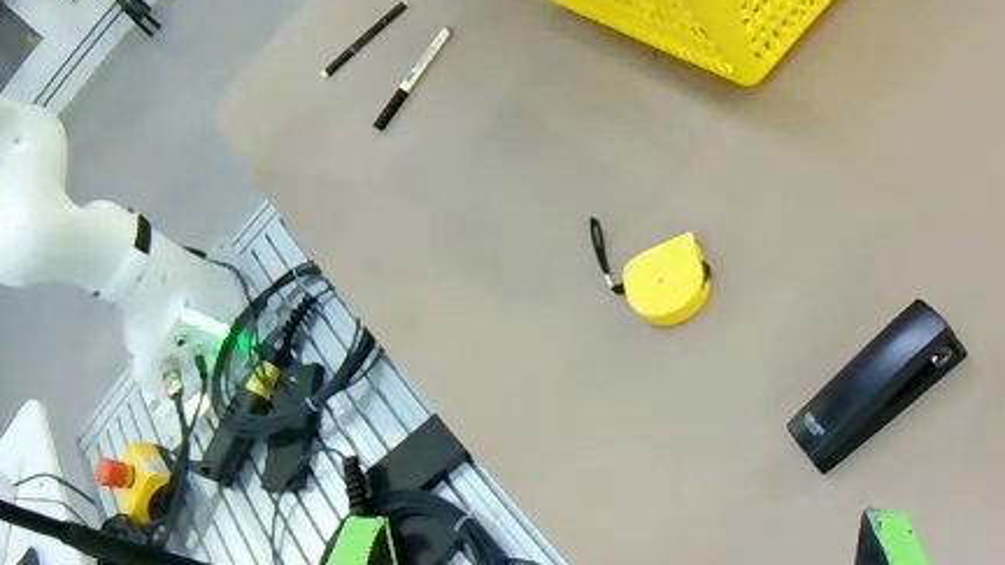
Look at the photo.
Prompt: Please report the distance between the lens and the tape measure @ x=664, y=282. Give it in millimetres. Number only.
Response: 592

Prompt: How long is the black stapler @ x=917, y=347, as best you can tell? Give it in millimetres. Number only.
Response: 112

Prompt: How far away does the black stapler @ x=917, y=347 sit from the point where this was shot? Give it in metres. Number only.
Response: 0.465

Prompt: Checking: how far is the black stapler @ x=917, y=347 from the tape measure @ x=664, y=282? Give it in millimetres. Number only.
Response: 193

